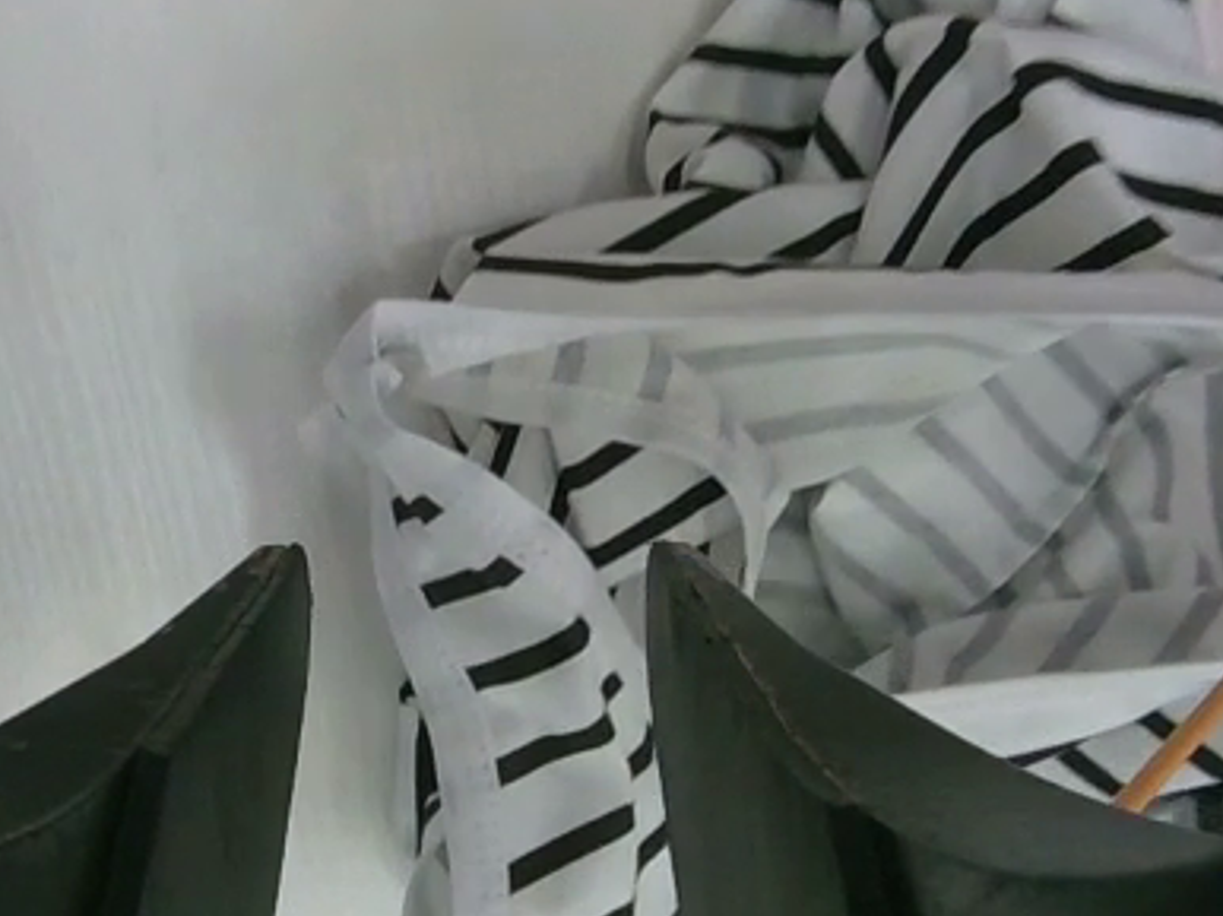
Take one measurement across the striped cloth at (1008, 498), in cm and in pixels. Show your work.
Real size ≈ 16.0 cm
Edge pixels: (640, 197), (1219, 670)
Apparent size = √((1219 − 640)² + (670 − 197)²) = 748 px
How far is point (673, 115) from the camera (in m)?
0.29
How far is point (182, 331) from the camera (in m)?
0.26
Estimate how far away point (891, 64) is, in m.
0.25
